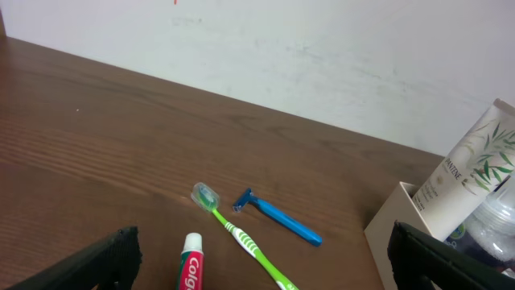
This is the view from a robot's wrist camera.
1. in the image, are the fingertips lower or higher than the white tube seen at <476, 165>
Lower
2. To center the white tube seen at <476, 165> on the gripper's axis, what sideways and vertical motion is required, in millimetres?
Right: 202 mm, down: 50 mm
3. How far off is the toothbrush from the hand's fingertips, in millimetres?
231 mm
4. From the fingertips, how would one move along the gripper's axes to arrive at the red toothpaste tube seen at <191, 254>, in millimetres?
Left: 62 mm, down: 123 mm, forward: 100 mm
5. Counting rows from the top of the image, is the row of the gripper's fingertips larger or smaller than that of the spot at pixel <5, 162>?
Larger
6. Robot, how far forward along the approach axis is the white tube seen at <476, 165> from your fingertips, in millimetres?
138 mm
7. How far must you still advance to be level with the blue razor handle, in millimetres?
181 mm
